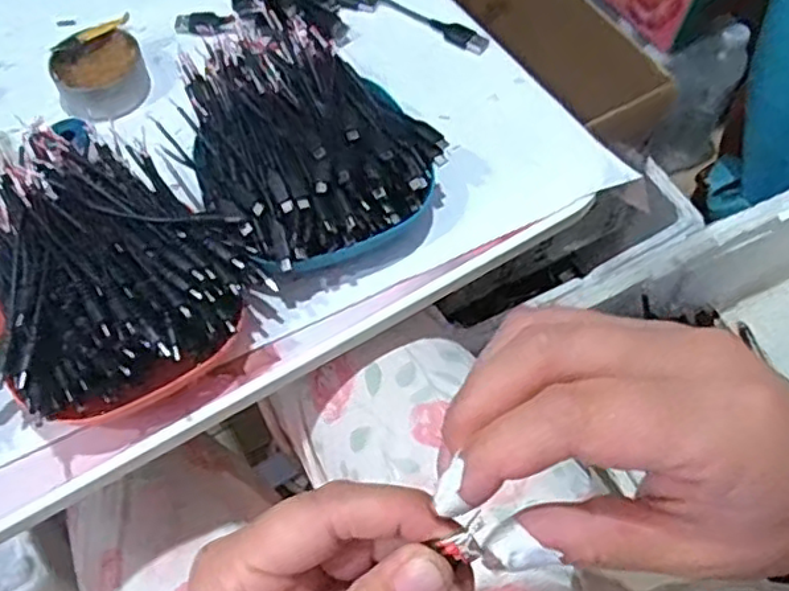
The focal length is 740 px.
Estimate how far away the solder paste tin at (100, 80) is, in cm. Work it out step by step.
Edge pixels: (57, 91), (144, 60)
Actual span ≈ 6.7 cm
Span in pixels = √((144 - 57)² + (91 - 60)²) = 92 px
Depth = focal length · actual span / span in pixels = 740 · 6.7 / 92 = 53.9 cm
